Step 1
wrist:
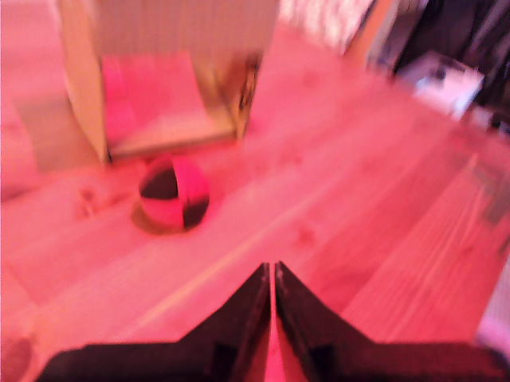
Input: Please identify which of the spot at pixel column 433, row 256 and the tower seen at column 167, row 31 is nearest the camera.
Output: Closer: the tower seen at column 167, row 31
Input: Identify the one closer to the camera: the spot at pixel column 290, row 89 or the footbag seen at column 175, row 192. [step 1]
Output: That would be the footbag seen at column 175, row 192.
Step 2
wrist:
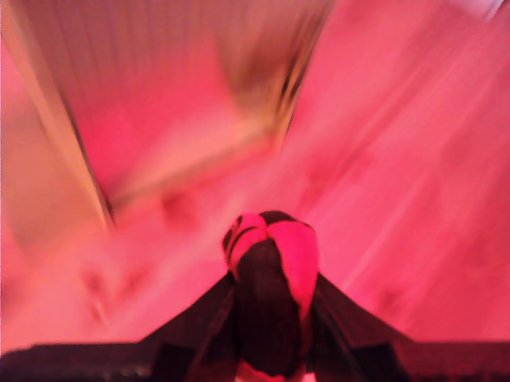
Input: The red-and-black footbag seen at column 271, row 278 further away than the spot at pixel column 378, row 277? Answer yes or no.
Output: No
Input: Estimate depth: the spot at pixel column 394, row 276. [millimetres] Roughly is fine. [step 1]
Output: Its depth is about 309mm.
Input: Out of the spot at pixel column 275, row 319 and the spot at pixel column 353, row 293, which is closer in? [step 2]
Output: Closer: the spot at pixel column 275, row 319
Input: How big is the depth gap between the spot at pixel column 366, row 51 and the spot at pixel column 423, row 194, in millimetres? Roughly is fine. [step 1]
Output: Estimated 302mm.
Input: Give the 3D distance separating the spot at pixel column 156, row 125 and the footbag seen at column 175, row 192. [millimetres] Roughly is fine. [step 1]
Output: I get 117mm.
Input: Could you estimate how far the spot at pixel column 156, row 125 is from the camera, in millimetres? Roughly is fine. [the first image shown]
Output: About 364mm.
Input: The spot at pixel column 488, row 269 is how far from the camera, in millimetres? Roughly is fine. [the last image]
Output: Estimated at 284mm.
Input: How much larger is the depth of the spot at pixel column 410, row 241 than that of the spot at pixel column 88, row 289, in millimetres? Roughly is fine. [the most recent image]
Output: The spot at pixel column 410, row 241 is farther by 49mm.
